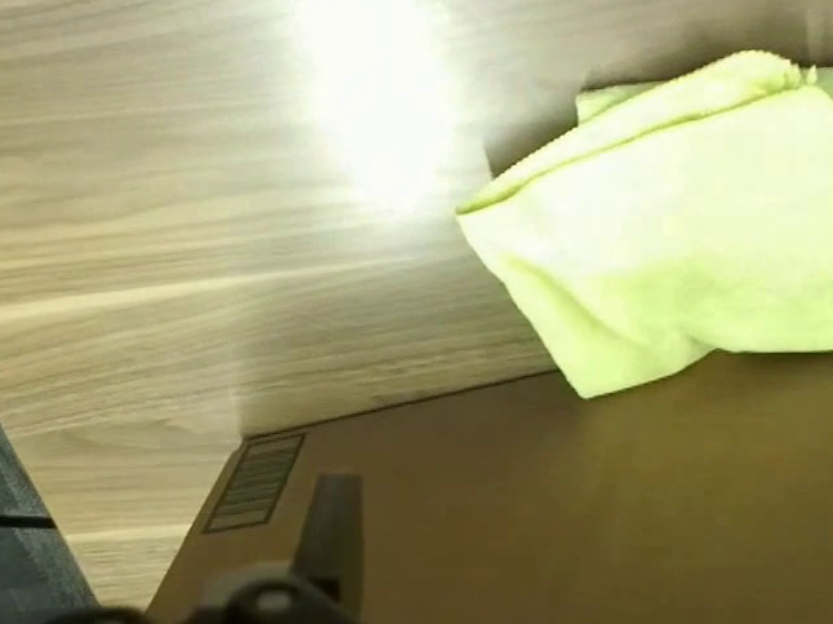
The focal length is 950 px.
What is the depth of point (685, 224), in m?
0.411
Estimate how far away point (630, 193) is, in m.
0.409
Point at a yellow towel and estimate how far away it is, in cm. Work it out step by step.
Pixel: (730, 220)
Edges: (708, 66), (757, 350)
Apparent size = sqrt((757 - 708)**2 + (350 - 66)**2) = 288 px
Actual size ~ 12.3 cm
Distance = focal length * actual size / apparent size = 950 * 12.3 / 288 = 40.6 cm
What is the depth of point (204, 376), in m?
0.532
